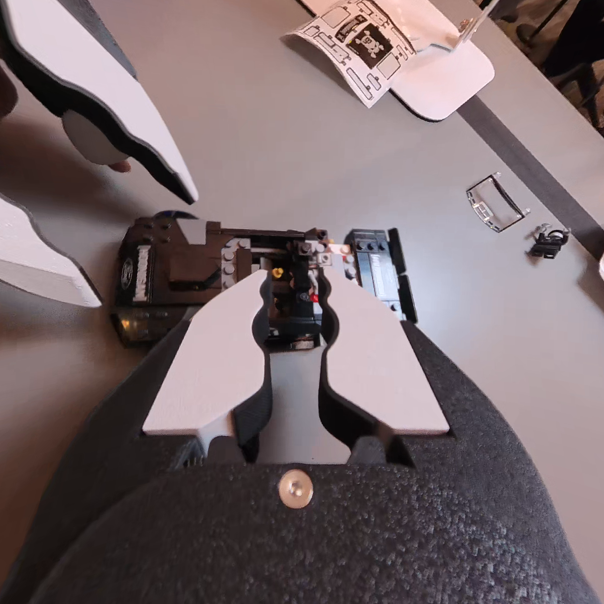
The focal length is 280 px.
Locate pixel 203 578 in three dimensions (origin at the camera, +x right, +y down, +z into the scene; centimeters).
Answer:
(-1.4, 3.9, 4.2)

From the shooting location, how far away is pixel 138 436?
62 millimetres

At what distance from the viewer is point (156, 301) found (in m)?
0.132

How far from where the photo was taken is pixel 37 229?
10.1 cm

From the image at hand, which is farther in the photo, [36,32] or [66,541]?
[36,32]

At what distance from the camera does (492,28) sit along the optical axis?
363mm

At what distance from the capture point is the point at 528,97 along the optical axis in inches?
13.31

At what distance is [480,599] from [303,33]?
340mm

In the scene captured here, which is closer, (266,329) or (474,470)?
(474,470)

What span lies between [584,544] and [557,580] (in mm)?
238

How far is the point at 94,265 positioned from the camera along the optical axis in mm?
155

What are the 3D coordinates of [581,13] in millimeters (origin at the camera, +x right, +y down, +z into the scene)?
(1304, -1355, 1291)

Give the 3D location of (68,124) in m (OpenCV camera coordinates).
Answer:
(-0.116, -0.089, 0.134)

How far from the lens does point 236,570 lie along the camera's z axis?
0.042 m

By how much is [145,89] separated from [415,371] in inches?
9.89

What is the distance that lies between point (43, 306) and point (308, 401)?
15.1 cm

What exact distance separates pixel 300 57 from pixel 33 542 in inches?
13.07

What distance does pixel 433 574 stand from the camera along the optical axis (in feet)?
0.140

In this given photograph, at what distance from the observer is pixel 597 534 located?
7.86 inches

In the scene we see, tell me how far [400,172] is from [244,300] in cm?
20.8
